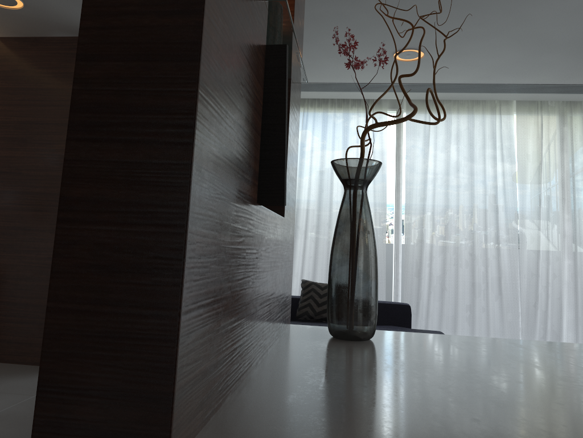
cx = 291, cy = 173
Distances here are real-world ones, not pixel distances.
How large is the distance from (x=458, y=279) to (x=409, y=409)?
4794 millimetres

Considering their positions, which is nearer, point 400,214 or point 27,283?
point 27,283

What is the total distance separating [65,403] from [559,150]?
18.1ft

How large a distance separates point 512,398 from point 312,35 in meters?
3.52

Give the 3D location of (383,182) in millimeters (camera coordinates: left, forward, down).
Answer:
(-967, 5287, 86)

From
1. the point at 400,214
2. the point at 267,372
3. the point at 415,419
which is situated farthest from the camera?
the point at 400,214

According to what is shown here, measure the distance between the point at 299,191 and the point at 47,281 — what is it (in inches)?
100

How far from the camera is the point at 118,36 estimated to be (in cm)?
42

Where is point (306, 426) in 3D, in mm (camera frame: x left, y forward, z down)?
(-13, 462, 231)

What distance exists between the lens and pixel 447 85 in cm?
480

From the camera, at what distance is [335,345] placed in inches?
34.5

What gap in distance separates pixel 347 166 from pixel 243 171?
392 cm

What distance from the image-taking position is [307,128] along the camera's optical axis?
5.45 m

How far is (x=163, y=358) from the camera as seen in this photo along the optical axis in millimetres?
374

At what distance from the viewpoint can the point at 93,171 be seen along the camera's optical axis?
1.32 feet

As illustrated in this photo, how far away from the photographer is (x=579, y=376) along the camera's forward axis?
0.73 m

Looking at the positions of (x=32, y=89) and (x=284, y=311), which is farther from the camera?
(x=32, y=89)

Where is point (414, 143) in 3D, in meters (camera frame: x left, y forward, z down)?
(-1.28, 5.27, -0.32)

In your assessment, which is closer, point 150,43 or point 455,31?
point 150,43

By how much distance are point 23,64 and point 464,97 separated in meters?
4.10

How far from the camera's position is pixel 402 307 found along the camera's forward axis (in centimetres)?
446

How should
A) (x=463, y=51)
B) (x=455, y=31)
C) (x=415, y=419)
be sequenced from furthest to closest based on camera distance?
(x=463, y=51) → (x=455, y=31) → (x=415, y=419)

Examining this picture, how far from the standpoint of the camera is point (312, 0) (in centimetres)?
331
